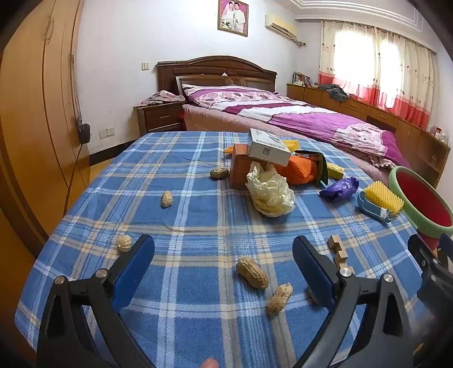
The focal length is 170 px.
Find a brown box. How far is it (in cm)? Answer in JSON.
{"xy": [241, 167], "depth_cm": 22.6}
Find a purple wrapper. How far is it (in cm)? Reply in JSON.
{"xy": [338, 189], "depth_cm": 21.0}
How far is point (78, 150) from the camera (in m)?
0.921
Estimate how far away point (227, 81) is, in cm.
202.8
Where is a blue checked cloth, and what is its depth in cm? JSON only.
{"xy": [181, 204], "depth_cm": 21.1}
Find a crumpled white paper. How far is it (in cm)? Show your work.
Position in the image: (269, 194)
Opposite edges: (249, 195), (286, 180)
Span in the image = √((286 − 249)² + (195 − 180)²) = 40 px
Physical span ≈ 4.7 cm
Depth = focal length × physical span / span in the image = 170 × 4.7 / 40 = 20.0 cm
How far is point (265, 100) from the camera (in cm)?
187.4
